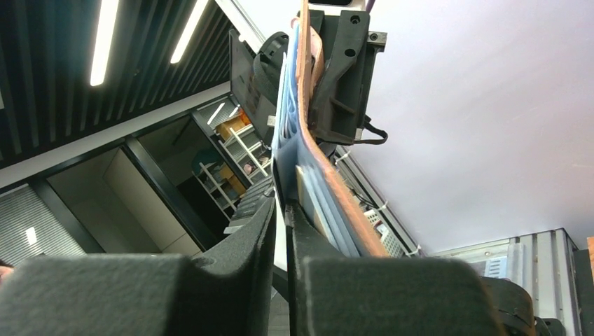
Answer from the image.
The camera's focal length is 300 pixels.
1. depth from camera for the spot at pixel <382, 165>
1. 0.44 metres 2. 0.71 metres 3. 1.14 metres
2. 0.71 metres
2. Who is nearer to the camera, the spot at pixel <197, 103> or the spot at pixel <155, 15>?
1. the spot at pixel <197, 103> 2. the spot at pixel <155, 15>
2. the spot at pixel <155, 15>
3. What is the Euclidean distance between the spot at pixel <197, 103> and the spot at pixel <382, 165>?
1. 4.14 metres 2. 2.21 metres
1. 4.14 metres
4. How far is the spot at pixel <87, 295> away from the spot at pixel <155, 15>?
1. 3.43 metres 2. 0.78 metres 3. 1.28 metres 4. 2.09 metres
1. 3.43 metres
